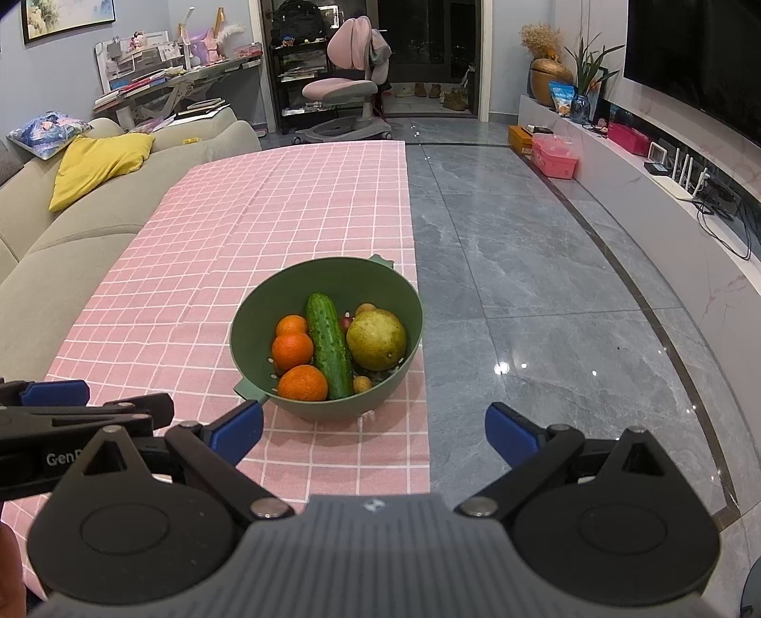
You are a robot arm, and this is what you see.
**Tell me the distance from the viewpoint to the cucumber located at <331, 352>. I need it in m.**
Roughly 0.358m from the viewpoint.

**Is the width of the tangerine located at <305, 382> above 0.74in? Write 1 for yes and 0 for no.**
1

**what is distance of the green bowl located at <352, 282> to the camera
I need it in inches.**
Around 16.7in.

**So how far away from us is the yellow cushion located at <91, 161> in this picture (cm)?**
Depth: 98.8cm.

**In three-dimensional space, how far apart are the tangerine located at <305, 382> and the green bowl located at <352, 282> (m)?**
Around 0.157m.

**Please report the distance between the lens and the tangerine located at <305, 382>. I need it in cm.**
30.9cm or so.

